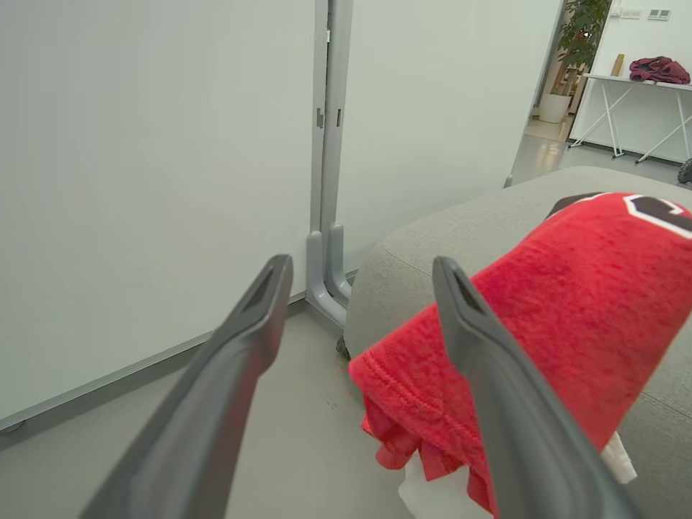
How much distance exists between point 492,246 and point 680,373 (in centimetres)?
26.0

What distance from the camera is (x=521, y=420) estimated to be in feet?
0.198

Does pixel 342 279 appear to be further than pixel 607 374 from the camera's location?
Yes

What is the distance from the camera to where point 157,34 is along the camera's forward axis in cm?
45.3

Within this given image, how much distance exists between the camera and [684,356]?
1.177 feet

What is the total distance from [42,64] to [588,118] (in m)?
4.538

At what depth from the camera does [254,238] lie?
70.3 cm

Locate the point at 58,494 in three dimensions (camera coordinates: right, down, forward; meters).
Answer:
(-0.422, 0.346, 0.507)

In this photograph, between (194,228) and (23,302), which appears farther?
(194,228)

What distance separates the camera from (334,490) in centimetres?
55.1

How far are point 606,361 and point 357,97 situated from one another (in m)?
0.719

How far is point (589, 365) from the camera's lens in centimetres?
12.2

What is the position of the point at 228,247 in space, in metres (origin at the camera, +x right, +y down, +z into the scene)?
(-0.222, -0.023, 0.671)

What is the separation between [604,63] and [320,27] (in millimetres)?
4151

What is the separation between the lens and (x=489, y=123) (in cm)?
114.7

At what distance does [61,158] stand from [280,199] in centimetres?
35.5

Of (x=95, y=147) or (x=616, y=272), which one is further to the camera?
(x=95, y=147)

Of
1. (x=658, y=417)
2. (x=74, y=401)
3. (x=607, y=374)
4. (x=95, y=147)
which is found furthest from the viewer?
(x=74, y=401)

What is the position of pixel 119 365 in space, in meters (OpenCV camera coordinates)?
(-0.396, 0.186, 0.617)

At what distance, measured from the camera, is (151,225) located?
0.555 meters

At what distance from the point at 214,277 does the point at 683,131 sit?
4260 millimetres

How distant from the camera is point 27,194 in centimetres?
43.2

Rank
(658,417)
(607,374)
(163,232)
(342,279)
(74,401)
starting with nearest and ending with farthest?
(607,374) → (658,417) → (163,232) → (74,401) → (342,279)
